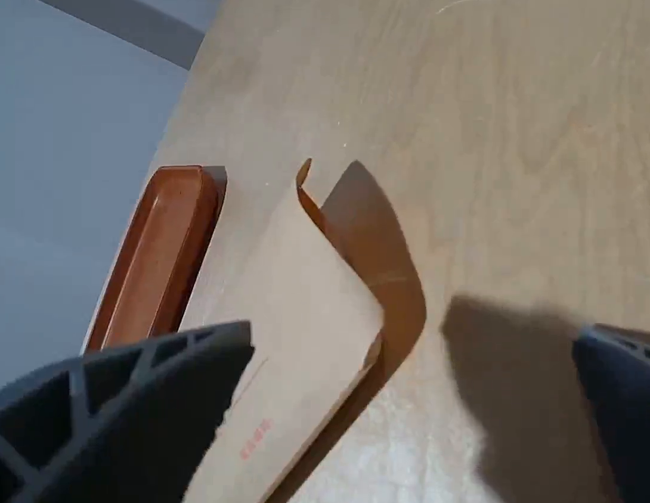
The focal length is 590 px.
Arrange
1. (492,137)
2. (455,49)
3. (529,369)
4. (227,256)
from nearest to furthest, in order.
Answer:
(529,369), (492,137), (455,49), (227,256)

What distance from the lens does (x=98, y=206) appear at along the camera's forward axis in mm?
1423

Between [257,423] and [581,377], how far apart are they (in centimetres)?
10.6

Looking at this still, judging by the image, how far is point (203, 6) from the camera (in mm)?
1629

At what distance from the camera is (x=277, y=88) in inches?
13.19

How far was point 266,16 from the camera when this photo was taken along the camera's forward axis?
41.1 cm

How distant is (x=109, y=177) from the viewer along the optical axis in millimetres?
1425

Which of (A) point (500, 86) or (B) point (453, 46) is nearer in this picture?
(A) point (500, 86)

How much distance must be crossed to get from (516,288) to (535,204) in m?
0.022

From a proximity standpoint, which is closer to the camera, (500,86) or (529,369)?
(529,369)

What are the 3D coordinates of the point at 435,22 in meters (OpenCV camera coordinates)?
(0.040, -0.086, 0.207)

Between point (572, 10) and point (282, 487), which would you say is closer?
point (572, 10)

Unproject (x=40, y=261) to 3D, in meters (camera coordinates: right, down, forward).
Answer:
(-0.724, 0.032, 1.535)

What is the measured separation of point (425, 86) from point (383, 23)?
0.062 metres

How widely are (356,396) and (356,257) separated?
0.047m

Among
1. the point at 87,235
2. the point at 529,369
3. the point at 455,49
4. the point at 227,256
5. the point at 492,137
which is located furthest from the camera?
the point at 87,235

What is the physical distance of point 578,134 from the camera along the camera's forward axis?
13.2cm

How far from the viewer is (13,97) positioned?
1.307m

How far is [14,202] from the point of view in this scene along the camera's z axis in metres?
1.349

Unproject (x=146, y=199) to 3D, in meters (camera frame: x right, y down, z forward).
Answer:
(-0.146, -0.040, 0.487)

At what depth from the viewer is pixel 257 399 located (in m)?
0.186

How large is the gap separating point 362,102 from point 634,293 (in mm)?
155

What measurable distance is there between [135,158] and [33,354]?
57.9 centimetres
